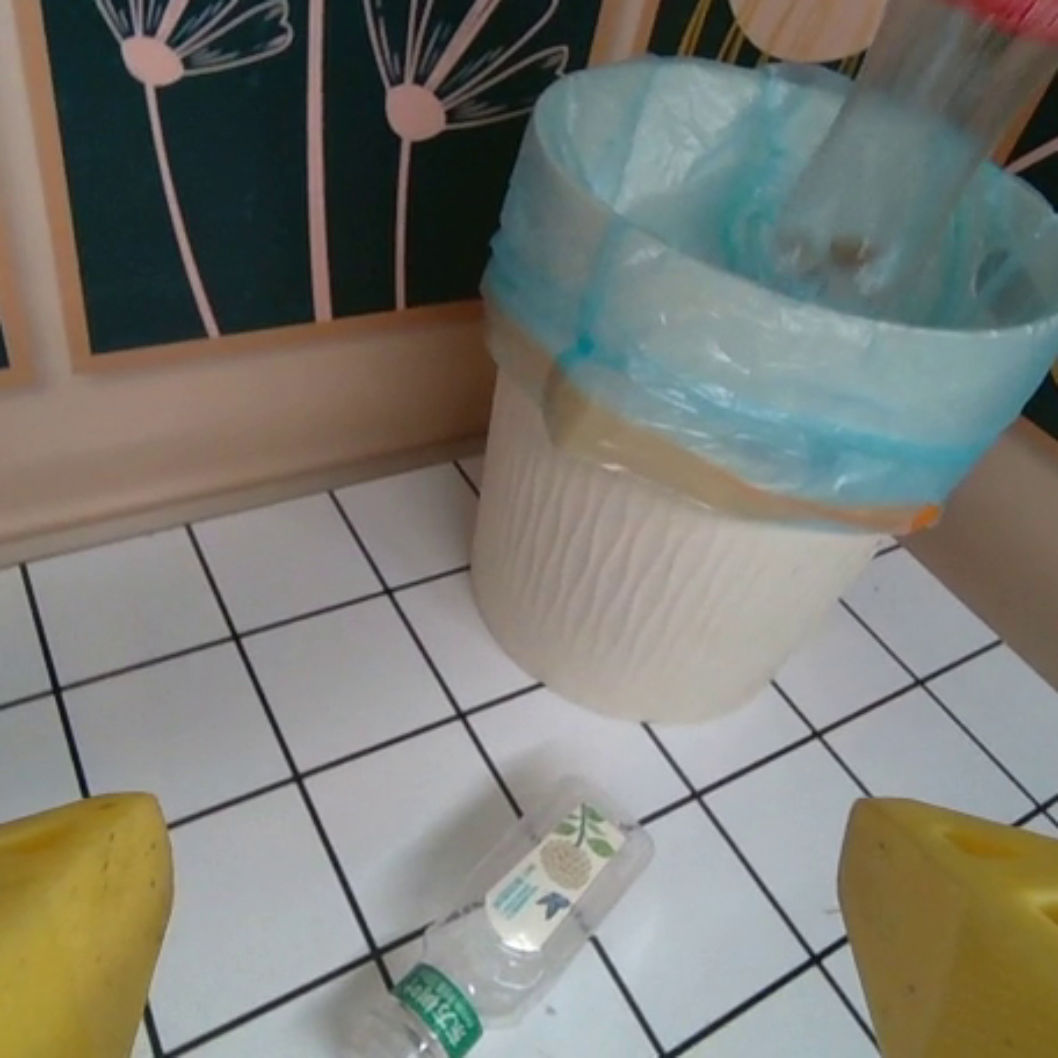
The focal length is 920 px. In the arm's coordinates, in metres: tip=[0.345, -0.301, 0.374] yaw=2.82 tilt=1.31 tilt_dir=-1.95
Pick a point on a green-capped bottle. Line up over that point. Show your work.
Green-capped bottle: pixel (509, 908)
Going straight down, the gripper lands: below the image
Offset right in the image ≈ 0.066 m
Offset up in the image ≈ 0.133 m
Image right, in the arm's axes = (cos(yaw), sin(yaw)) = (cos(2.82), sin(2.82)) = (-0.949, 0.316)
Image up, in the arm's axes = (-sin(yaw), cos(yaw)) = (-0.316, -0.949)
Move = offset right × image right + offset up × image up = 0.066 × (-0.949, 0.316) + 0.133 × (-0.316, -0.949) = (-0.105, -0.105) m
Goal = tip + move = (0.345, -0.301) + (-0.105, -0.105) = (0.240, -0.406) m
Length of the move = √((-0.105)² + (-0.105)²) = 0.148 m
Lined up to begin with (within 0.02 m)? 0.148 ≥ 0.02, so no
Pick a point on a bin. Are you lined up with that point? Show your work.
Bin: pixel (680, 574)
Going straight down, the gripper lands: below the image
Offset right in the image ≈ 0.133 m
Offset up in the image ≈ 0.260 m
Image right, in the arm's axes = (cos(yaw), sin(yaw)) = (cos(2.82), sin(2.82)) = (-0.949, 0.316)
Image up, in the arm's axes = (-sin(yaw), cos(yaw)) = (-0.316, -0.949)
Move = offset right × image right + offset up × image up = 0.133 × (-0.949, 0.316) + 0.260 × (-0.316, -0.949) = (-0.208, -0.205) m
Goal = tip + move = (0.345, -0.301) + (-0.208, -0.205) = (0.137, -0.506) m
Length of the move = √((-0.208)² + (-0.205)²) = 0.292 m
Lined up (within 0.02 m)? 0.292 ≥ 0.02, so no
